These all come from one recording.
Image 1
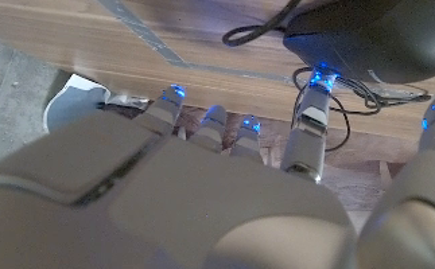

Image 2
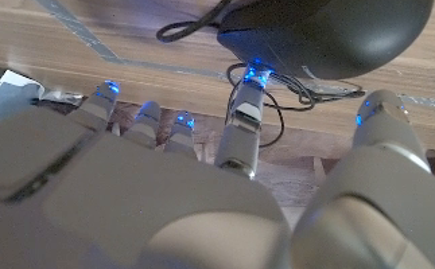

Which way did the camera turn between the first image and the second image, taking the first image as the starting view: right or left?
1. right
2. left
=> 1
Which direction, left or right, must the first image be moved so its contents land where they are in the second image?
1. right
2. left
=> 2
